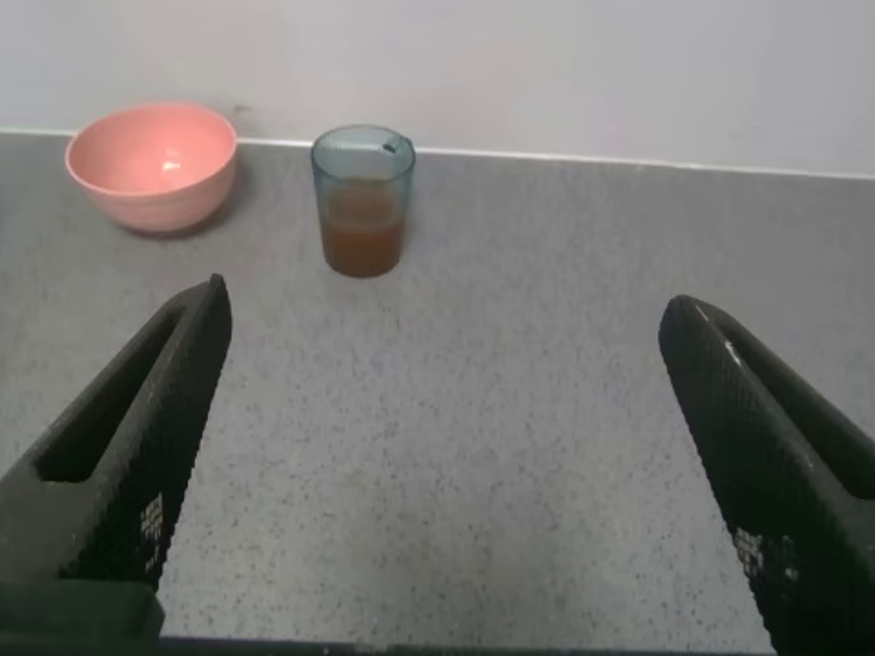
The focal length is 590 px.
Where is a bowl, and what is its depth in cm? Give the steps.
Location: (154, 164)
Edges: (68, 167), (234, 167)
Size in the image = 234 - 68 = 166 px
Actual size ≈ 14.6 cm
Depth = focal length * actual size / size in the image = 590 * 14.6 / 166 = 51.9 cm
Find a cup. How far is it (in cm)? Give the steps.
Location: (361, 201)
Edges: (362, 124), (362, 277)
Size in the image = 277 - 124 = 153 px
Actual size ≈ 13.1 cm
Depth = focal length * actual size / size in the image = 590 * 13.1 / 153 = 50.5 cm
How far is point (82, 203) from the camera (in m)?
0.58
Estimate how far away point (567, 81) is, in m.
0.60
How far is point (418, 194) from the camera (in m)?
0.62
